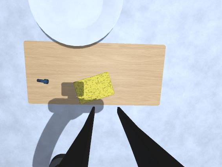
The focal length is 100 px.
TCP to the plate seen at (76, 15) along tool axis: 18 centimeters
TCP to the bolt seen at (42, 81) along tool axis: 17 centimeters
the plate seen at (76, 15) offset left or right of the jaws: left: 8 centimeters
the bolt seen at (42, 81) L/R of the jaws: left
